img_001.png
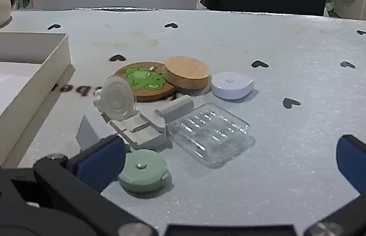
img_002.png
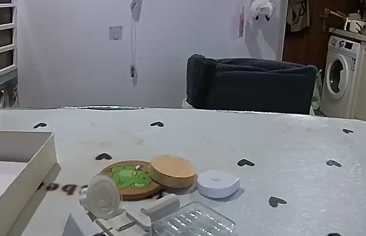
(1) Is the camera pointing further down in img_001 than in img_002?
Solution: yes
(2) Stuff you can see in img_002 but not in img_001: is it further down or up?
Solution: up
